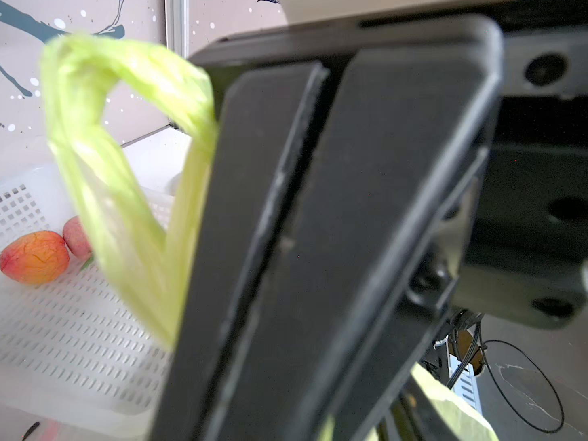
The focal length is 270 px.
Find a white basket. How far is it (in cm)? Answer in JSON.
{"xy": [48, 349], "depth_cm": 32.8}
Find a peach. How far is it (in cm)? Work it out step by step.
Location: (34, 260)
Opposite edges: (26, 235), (41, 283)
Size in the image = sqrt((41 - 26)**2 + (283 - 235)**2) = 50 px
Real size ~ 6.3 cm
Distance from the camera = focal length * real size / size in the image = 270 * 6.3 / 50 = 34.0 cm
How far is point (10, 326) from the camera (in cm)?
33.5
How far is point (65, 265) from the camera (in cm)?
38.4
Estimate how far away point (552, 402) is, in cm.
44.1
